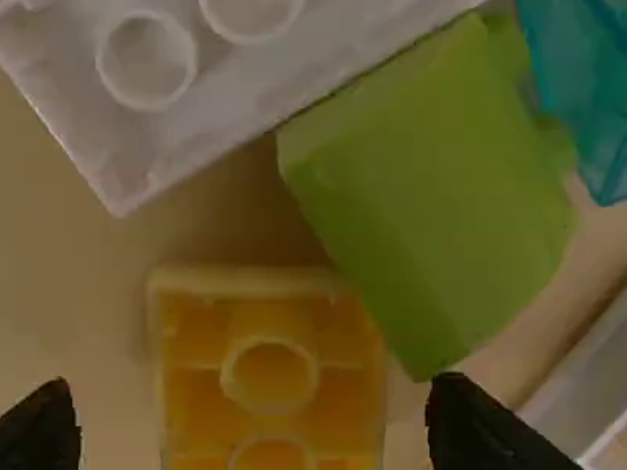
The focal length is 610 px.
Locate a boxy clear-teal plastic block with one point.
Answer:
(591, 41)

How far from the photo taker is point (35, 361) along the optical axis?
0.357ft

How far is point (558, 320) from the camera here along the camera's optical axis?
114 millimetres

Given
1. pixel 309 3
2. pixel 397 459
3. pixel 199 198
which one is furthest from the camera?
pixel 397 459

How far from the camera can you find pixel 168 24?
0.246 feet

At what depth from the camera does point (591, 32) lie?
76 mm

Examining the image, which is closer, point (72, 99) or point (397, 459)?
point (72, 99)

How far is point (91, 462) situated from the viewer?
119mm

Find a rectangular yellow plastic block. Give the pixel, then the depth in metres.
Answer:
(271, 433), 0.092 metres

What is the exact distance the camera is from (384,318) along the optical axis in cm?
7.6

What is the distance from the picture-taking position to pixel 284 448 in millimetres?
95

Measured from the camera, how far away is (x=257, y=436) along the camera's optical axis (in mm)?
92

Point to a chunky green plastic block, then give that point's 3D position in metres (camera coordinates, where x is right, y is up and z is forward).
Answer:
(444, 206), at (0.015, 0.004, 0.073)

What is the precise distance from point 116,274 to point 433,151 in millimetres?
59

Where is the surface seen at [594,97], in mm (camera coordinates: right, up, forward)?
(36, 18, 80)

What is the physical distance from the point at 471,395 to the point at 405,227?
2.9 cm

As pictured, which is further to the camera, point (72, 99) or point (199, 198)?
point (199, 198)

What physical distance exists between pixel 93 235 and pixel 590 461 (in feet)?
0.302

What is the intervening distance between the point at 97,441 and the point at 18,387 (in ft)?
0.061

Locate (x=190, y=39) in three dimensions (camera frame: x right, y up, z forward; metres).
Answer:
(-0.016, 0.025, 0.076)
